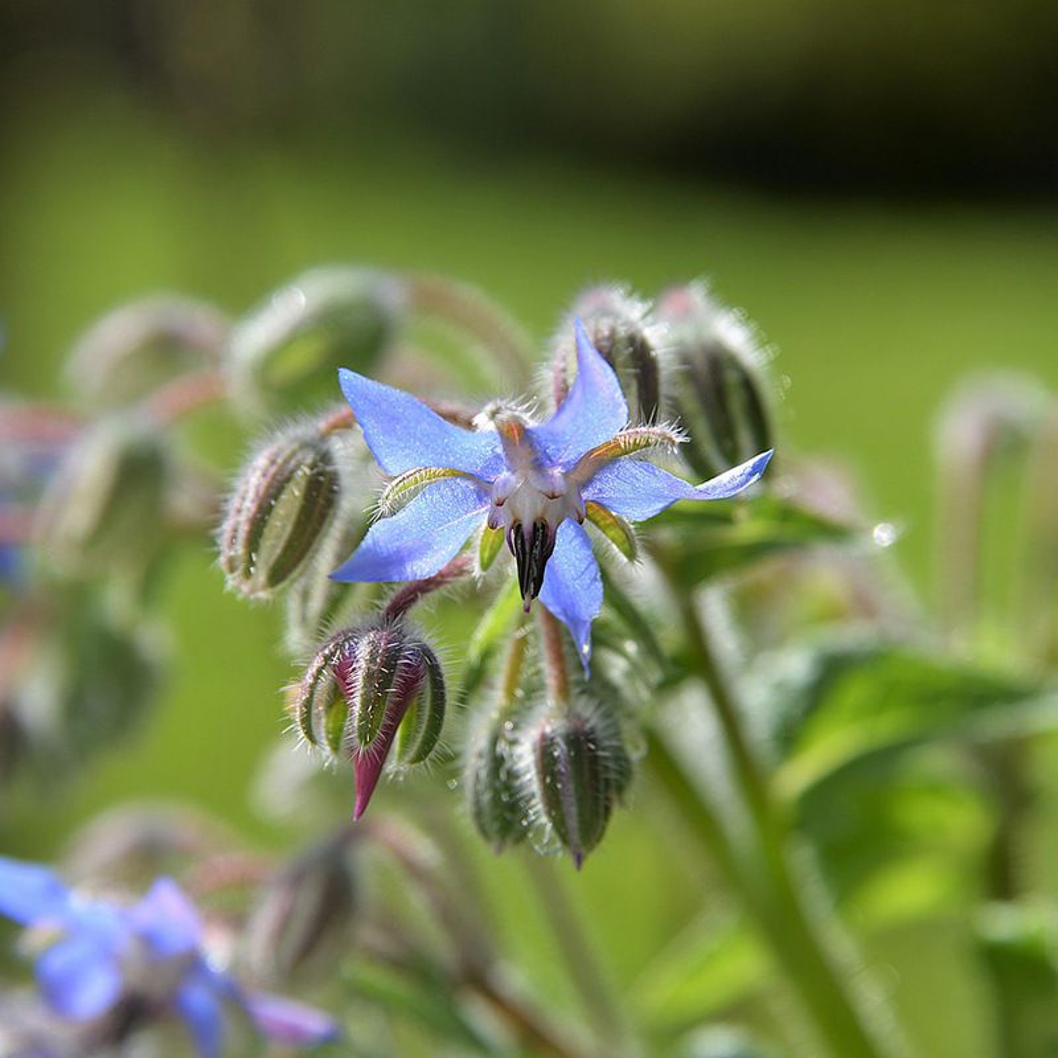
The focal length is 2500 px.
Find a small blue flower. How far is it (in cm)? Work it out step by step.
Position in the image: (520, 487)
Edges: (393, 483), (762, 471)
Span in the image = √((762 − 393)² + (483 − 471)²) = 369 px
Physical span ≈ 2.3 cm
Depth = focal length × physical span / span in the image = 2500 × 2.3 / 369 = 15.6 cm
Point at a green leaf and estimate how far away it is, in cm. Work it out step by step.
Position in the image: (738, 533)
Edges: (659, 544), (857, 530)
Span in the image = √((857 − 659)² + (544 − 530)²) = 198 px
Physical span ≈ 1.4 cm
Depth = focal length × physical span / span in the image = 2500 × 1.4 / 198 = 17.7 cm
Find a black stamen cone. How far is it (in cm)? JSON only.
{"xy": [532, 557], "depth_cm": 15.2}
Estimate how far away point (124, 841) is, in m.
0.226
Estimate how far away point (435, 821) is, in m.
0.228
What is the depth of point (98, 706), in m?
0.231
